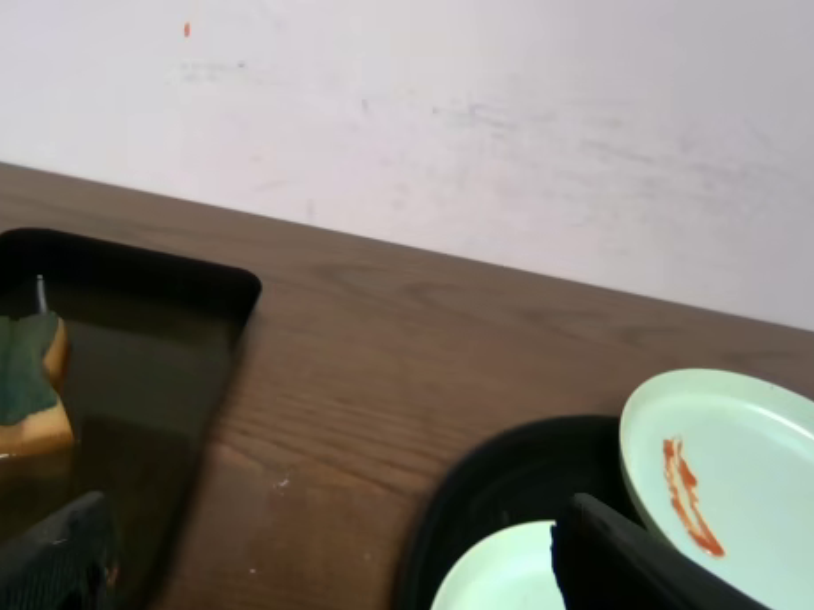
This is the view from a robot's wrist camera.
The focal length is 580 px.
Input: For a grab at the centre of this view, which way should the robot correct to get the green-faced yellow scrub sponge, right or left?
Output: left
Input: From the camera's view, which way, left or right, would the gripper need to slide to meet the green-faced yellow scrub sponge?
Output: left
